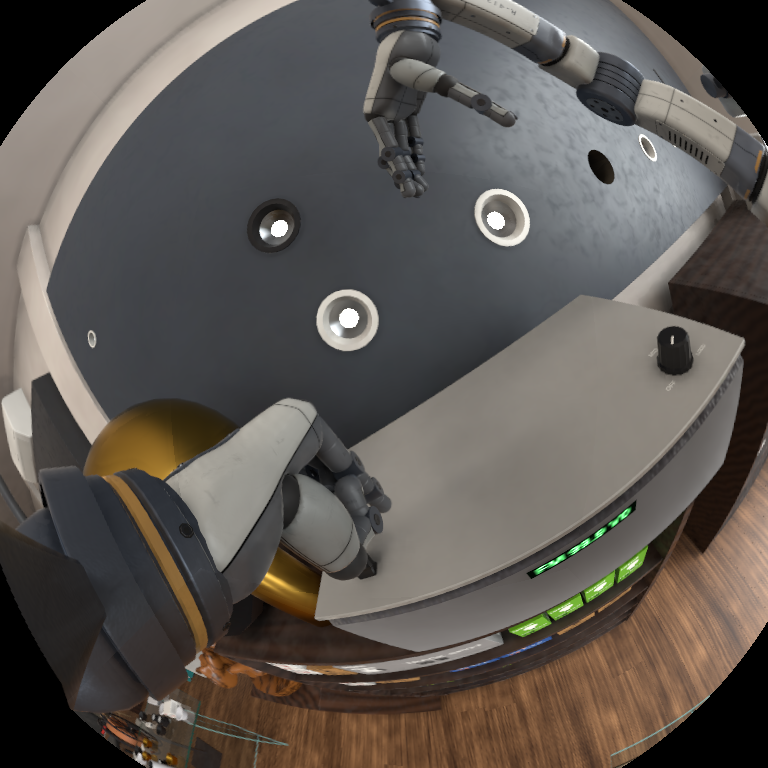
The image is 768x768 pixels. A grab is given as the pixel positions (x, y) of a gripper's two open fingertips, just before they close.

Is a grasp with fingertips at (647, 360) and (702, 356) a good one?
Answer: Yes

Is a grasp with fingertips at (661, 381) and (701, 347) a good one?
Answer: Yes

